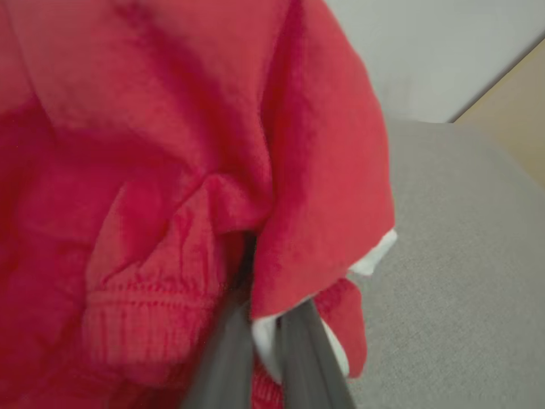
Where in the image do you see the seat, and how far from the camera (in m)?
(477, 284), 0.225 m

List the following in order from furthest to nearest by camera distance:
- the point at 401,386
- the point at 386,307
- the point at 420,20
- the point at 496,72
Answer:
the point at 496,72 > the point at 420,20 > the point at 386,307 > the point at 401,386

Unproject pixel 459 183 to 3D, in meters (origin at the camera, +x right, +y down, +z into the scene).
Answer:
(0.216, -0.024, 0.320)

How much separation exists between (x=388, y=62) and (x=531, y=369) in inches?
22.11

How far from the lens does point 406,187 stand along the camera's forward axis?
28.1 cm

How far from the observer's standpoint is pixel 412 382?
0.16m

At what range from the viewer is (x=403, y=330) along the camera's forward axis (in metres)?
0.18

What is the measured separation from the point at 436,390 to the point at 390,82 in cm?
61.3

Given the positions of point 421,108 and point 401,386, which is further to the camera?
point 421,108

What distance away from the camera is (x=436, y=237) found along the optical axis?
245 mm

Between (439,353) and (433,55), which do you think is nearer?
(439,353)

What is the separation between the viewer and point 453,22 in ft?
1.76

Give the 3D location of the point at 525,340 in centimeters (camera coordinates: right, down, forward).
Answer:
(20.2, 10.8, 20.5)

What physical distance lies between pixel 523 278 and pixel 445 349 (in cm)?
14.3

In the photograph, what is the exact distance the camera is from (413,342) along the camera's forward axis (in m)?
0.17

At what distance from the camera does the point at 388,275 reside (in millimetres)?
201

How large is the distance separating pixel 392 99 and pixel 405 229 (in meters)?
0.52

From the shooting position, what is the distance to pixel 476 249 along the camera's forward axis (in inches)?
9.95
